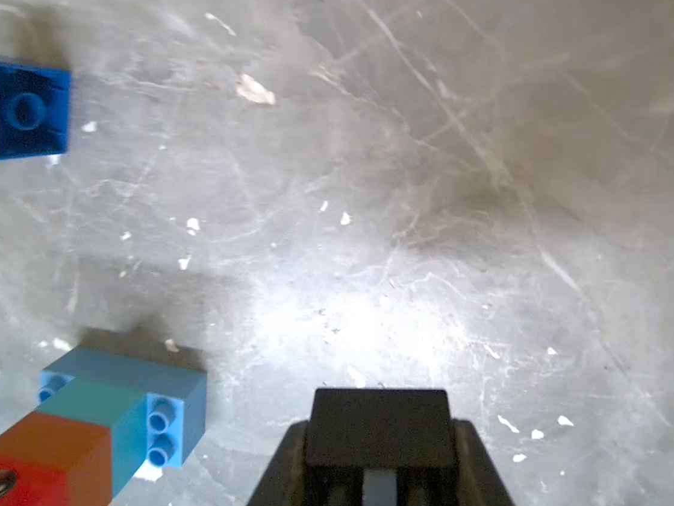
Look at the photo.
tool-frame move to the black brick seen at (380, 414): right by 1 mm, then up by 15 mm, then back by 4 mm
